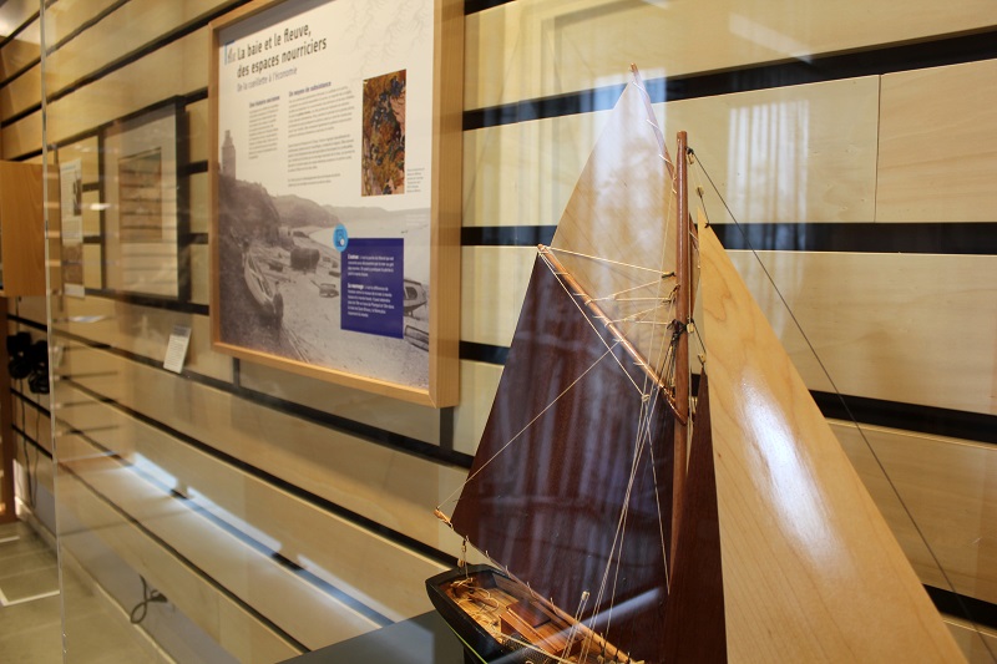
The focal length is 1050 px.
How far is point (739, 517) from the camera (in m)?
0.692
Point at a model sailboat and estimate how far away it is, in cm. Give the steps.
Location: (666, 461)
Edge pixels: (571, 197), (740, 655)
Size in pixels = √((740 - 571)² + (655 - 197)²) = 488 px
True size ≈ 37.9 cm
Distance from the camera = focal length · true size / size in pixels = 1050 · 37.9 / 488 = 81.5 cm
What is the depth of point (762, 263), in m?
0.834
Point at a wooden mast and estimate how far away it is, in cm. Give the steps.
Location: (679, 336)
Edge pixels: (672, 572), (683, 131)
Size in pixels = √((683 - 672)² + (572 - 131)²) = 441 px
True size ≈ 33.1 cm
Distance from the camera = focal length · true size / size in pixels = 1050 · 33.1 / 441 = 78.8 cm
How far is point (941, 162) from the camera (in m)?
0.745
